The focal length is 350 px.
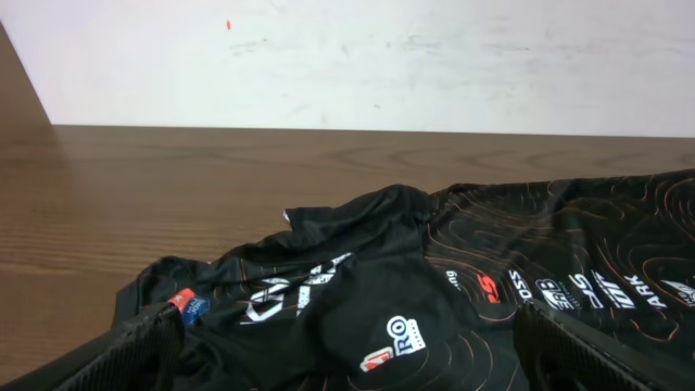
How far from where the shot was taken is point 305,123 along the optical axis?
60.0cm

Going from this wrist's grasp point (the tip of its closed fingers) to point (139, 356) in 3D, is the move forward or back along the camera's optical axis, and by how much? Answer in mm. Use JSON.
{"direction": "back", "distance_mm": 19}

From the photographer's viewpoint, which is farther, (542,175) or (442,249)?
(542,175)

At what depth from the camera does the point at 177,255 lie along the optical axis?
348mm

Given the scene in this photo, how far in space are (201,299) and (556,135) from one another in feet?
1.970

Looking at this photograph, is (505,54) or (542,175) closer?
(542,175)

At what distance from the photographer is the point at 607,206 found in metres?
0.426

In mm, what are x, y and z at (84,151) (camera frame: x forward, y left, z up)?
(541, 412, 70)

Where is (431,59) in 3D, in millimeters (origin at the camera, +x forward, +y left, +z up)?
(536, -125, 209)

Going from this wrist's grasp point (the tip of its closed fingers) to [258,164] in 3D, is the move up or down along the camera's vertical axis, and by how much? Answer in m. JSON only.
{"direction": "up", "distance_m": 0.080}

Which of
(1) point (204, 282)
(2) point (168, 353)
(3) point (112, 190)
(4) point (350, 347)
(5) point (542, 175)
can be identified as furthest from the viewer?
(5) point (542, 175)

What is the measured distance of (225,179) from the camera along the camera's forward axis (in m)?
0.473

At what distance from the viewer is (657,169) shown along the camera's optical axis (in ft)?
1.663

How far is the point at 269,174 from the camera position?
1.594ft

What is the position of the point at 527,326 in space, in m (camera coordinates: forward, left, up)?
(0.090, -0.046, -0.034)

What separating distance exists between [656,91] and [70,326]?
2.660 ft

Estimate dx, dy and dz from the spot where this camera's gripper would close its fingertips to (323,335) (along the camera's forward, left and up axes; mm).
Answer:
(177, 20, -74)

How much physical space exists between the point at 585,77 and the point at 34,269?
2.448 ft

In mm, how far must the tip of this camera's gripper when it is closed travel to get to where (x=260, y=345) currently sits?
196

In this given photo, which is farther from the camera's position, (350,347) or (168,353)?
(350,347)

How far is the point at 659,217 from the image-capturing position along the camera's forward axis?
40.8 cm

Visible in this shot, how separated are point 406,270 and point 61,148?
0.571 m

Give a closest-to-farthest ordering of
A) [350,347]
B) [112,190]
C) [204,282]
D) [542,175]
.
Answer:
[350,347], [204,282], [112,190], [542,175]

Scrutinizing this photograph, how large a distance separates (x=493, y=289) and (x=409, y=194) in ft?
0.452

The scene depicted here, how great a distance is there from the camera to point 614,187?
0.461m

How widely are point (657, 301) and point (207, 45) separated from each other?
2.064 feet

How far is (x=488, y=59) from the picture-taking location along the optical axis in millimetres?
534
